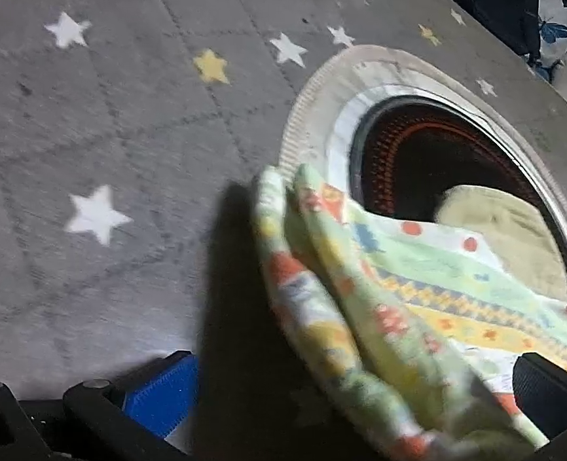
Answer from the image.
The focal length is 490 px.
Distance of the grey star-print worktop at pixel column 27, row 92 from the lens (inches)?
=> around 6.3 inches
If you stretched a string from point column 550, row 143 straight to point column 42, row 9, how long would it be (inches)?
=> around 17.8 inches
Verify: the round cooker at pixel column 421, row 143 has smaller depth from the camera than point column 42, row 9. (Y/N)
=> N
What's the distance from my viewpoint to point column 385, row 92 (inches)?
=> around 11.7 inches
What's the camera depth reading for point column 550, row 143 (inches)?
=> around 17.0 inches
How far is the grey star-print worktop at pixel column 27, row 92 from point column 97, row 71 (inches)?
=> around 1.3 inches
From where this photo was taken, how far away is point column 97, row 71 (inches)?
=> around 7.2 inches
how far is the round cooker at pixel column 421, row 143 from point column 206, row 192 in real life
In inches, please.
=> around 6.4 inches
